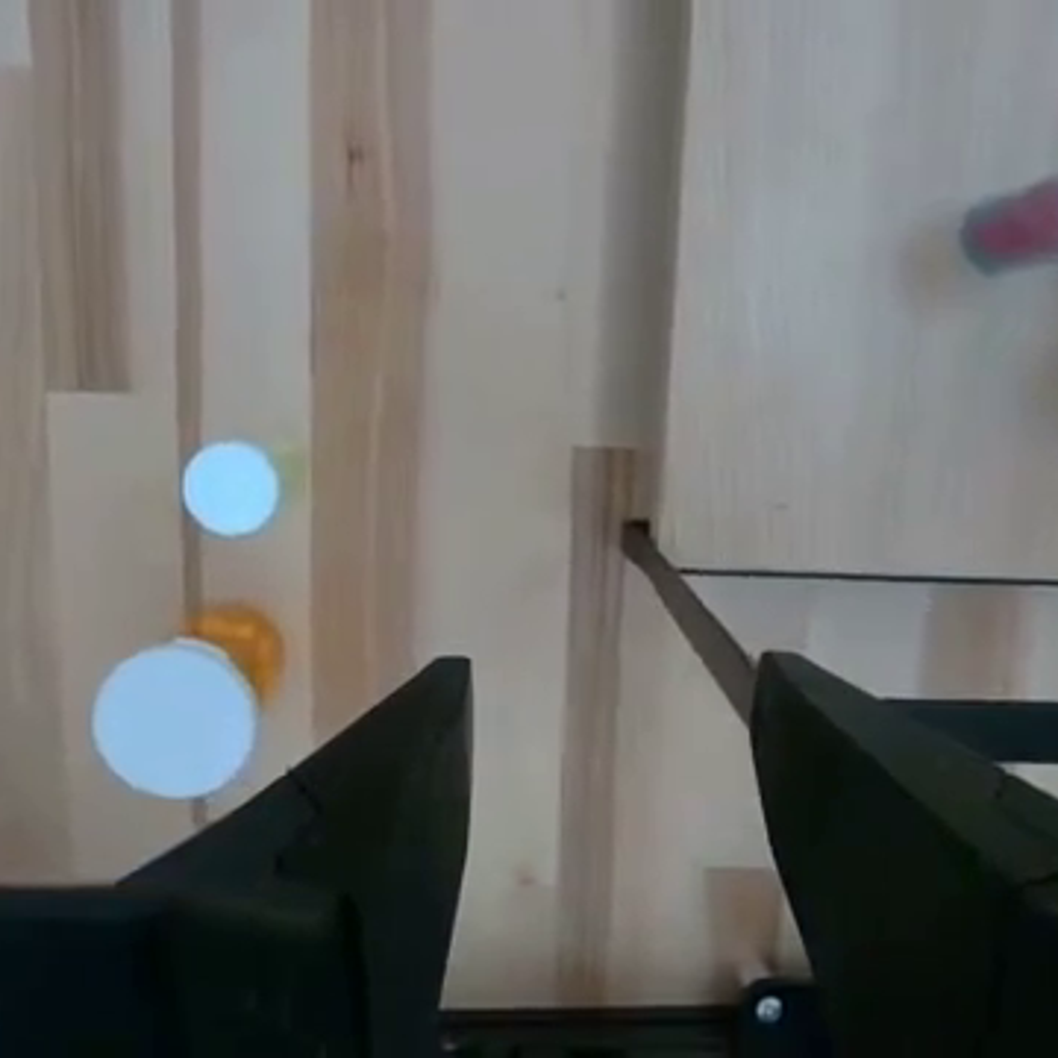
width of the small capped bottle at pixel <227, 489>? About 2.7 centimeters.
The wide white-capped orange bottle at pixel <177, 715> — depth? About 26.8 centimeters.
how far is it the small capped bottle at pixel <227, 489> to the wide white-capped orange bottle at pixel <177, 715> About 6.6 centimeters.
